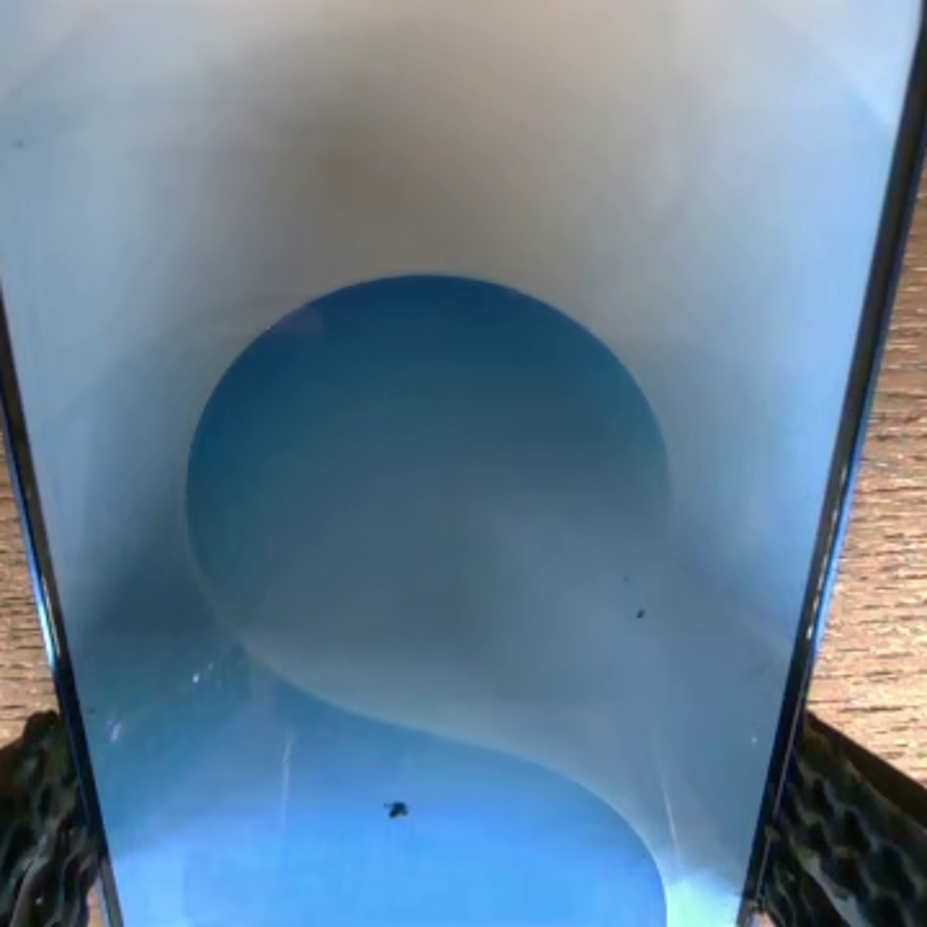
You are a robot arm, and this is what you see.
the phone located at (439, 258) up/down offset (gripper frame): 0.057 m up
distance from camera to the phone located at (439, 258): 0.067 m
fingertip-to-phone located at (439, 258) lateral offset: 0.001 m to the right
